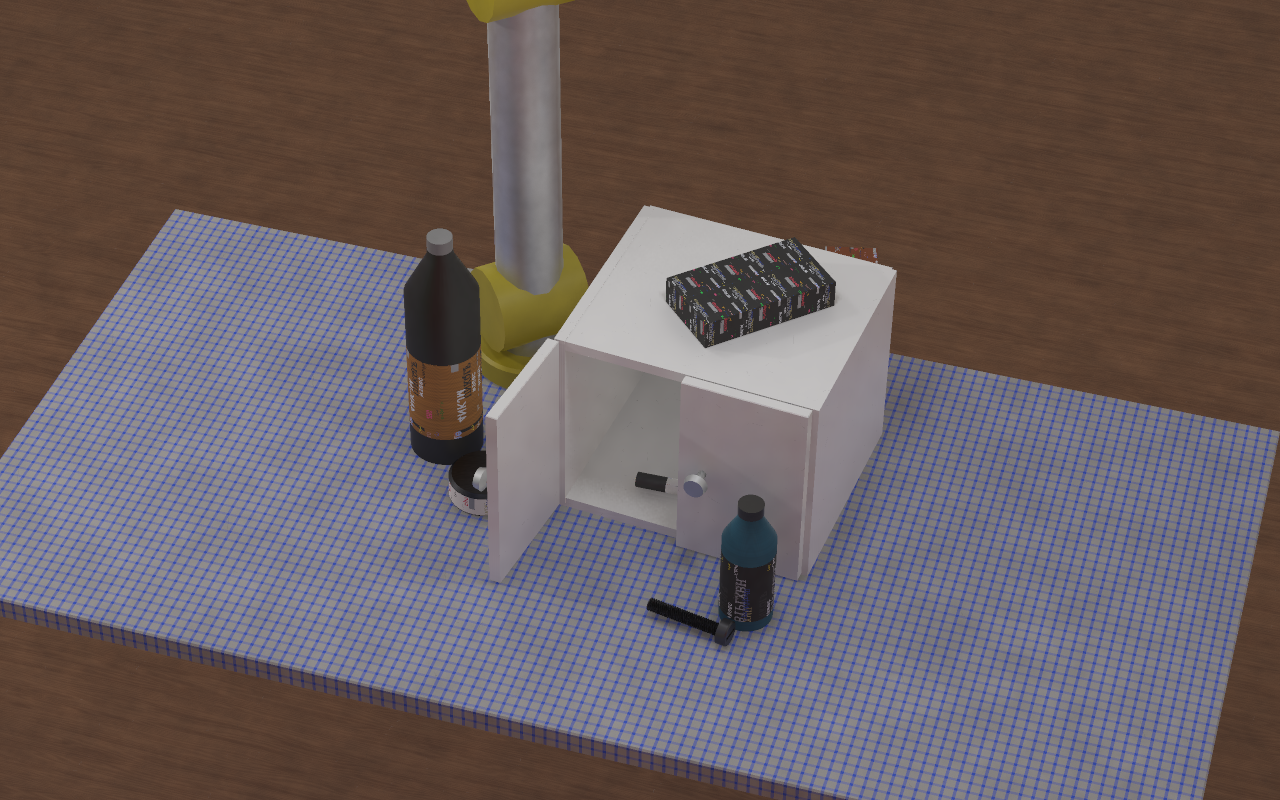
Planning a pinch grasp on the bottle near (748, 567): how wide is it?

0.06 metres.

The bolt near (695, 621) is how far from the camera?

3.32 metres.

